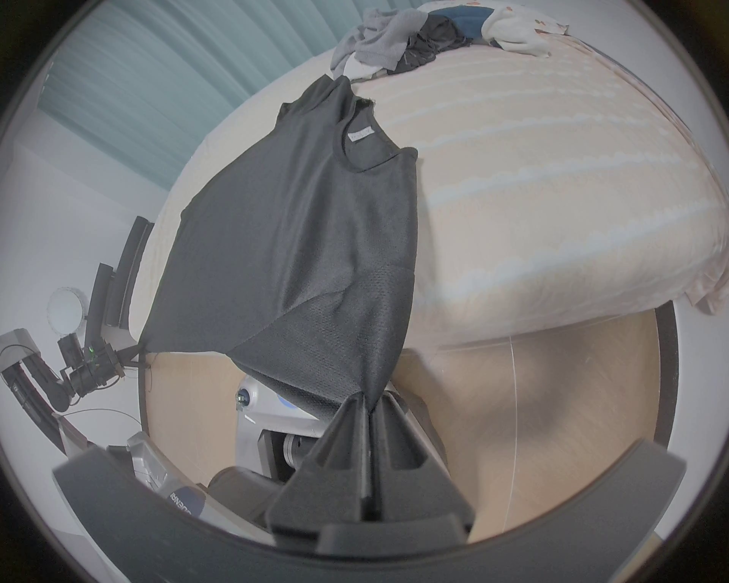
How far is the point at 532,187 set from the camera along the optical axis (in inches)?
4.76

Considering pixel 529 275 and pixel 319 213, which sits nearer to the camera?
pixel 529 275

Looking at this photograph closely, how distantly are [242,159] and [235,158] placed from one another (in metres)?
0.161

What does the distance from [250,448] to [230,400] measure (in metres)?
0.561

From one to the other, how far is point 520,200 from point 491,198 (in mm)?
24

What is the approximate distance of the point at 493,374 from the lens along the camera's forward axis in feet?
1.413

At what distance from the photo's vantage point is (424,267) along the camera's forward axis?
146mm

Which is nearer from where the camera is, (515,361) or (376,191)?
(376,191)

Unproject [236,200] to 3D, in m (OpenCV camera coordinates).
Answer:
(-0.205, -0.146, 0.264)

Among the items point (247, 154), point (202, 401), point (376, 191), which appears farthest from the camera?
point (202, 401)

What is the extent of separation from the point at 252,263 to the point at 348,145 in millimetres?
182

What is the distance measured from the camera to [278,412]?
1.128 feet

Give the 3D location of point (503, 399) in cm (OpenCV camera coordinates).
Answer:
(35.9, 27.6, 40.2)

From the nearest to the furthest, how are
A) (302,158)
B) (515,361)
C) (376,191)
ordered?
(376,191) → (302,158) → (515,361)

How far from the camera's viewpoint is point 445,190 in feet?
0.494

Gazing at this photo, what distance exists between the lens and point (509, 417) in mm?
383

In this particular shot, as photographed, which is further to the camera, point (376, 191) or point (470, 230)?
point (376, 191)

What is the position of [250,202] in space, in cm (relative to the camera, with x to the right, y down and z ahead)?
(-16.6, -13.0, 24.7)

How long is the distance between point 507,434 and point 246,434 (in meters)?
0.668

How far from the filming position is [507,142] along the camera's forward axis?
139mm

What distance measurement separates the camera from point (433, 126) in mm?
178

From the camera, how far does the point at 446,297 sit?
14.3 cm

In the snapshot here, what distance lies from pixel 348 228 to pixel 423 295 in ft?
0.285
